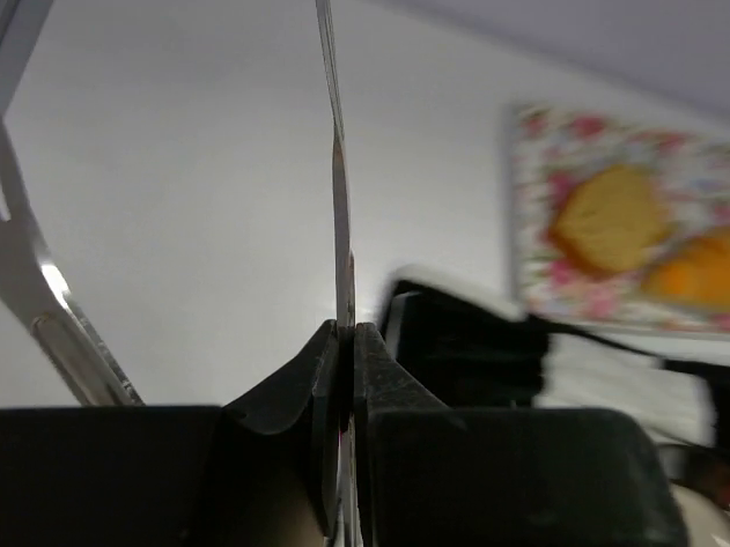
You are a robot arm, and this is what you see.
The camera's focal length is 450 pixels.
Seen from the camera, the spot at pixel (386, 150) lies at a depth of 0.400 m.
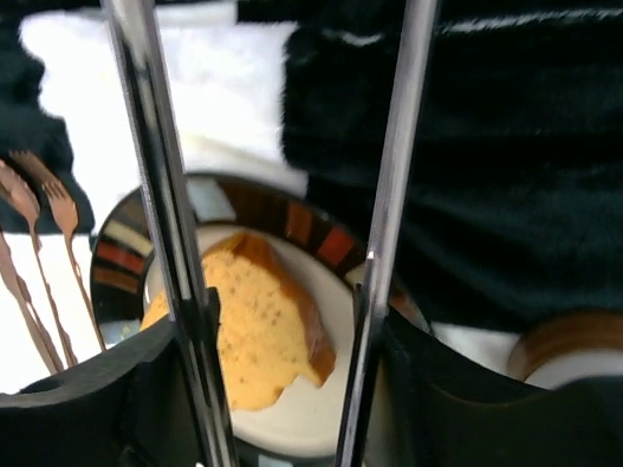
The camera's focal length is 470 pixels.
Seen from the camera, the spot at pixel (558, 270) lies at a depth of 0.193 m.
